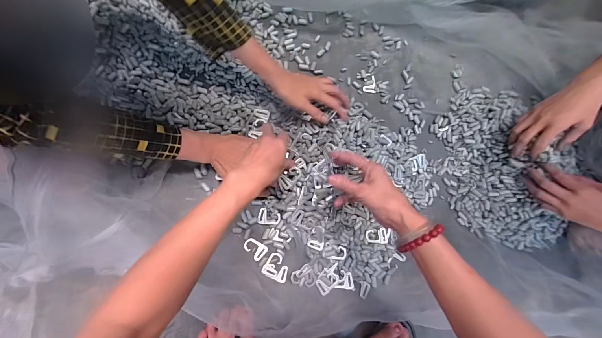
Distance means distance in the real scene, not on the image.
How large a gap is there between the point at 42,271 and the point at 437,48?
80.9 cm

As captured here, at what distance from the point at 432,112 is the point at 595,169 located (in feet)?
1.143

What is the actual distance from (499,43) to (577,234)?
0.439 m

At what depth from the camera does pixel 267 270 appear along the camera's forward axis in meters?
0.472

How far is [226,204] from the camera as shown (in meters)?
0.321

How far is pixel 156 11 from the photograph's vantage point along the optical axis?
48.8 centimetres

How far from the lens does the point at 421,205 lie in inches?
20.82

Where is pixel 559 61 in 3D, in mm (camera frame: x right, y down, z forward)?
(590, -244, 584)

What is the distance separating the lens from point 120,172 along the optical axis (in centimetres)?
45.3

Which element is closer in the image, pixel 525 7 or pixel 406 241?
pixel 406 241

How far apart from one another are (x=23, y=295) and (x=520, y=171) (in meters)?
0.902

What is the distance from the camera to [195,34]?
392 millimetres

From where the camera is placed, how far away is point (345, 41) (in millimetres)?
555

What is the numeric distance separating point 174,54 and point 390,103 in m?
0.442

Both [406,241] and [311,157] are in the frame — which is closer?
[406,241]

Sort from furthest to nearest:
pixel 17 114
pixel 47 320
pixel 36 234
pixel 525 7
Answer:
pixel 525 7
pixel 47 320
pixel 36 234
pixel 17 114

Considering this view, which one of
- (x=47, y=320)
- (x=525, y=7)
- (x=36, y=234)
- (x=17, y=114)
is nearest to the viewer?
(x=17, y=114)

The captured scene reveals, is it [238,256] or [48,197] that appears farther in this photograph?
[238,256]

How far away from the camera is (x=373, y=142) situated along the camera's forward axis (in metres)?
0.502

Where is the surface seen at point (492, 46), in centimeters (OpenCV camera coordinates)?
(42.9, -27.4, 57.4)

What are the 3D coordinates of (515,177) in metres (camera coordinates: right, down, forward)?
(0.424, 0.017, 0.507)

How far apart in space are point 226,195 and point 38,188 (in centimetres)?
25.9

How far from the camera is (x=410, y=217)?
0.316 metres
